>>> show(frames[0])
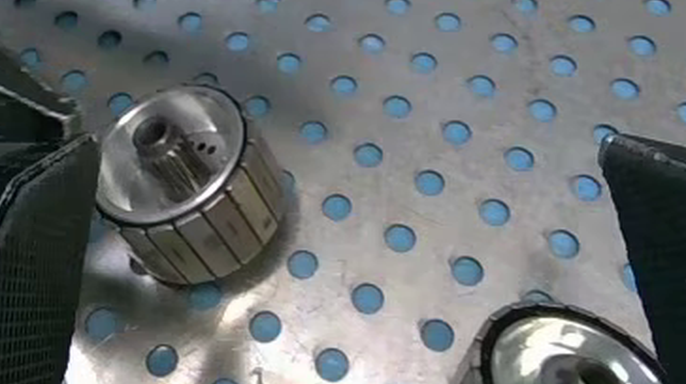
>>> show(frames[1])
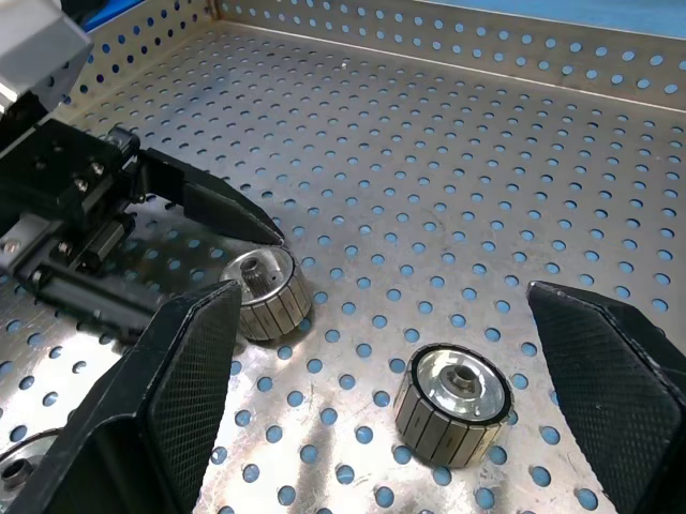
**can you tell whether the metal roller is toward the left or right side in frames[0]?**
left

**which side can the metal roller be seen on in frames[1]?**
right

